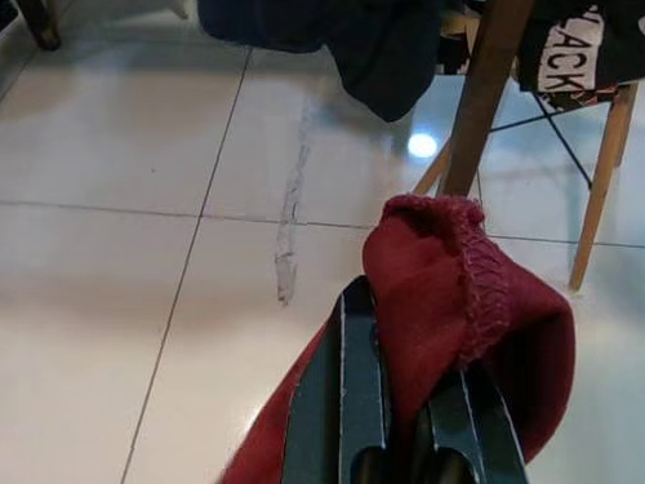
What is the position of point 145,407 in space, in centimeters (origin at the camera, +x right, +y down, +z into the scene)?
(-27.4, 25.4, 84.1)

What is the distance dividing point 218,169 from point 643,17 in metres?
0.801

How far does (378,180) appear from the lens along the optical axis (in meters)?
1.083

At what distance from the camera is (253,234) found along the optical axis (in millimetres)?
1014

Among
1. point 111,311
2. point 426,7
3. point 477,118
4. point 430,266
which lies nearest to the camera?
point 430,266

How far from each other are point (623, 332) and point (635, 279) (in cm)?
11.7

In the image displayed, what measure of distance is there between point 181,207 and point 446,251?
3.346ft

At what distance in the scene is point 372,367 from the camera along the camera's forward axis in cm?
7.3

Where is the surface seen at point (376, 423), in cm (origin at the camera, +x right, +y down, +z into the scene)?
(0.7, 2.2, 6.6)

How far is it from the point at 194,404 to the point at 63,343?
248mm

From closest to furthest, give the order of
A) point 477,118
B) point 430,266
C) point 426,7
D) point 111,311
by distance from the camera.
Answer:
point 430,266
point 426,7
point 477,118
point 111,311

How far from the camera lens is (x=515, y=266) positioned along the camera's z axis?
0.078m

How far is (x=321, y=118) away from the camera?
3.891 ft

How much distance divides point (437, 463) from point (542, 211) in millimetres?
1056

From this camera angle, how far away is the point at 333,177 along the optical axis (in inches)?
42.80

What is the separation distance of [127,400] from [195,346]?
12.8 centimetres

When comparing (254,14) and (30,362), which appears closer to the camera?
(254,14)

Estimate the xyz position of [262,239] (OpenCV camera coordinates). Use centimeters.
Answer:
(-11.4, -0.6, 100.6)

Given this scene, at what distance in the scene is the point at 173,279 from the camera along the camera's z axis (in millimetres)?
960

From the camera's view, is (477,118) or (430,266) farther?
(477,118)

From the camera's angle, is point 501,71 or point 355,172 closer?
point 501,71

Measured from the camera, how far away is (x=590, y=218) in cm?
84.7

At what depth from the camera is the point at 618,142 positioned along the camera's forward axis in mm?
766
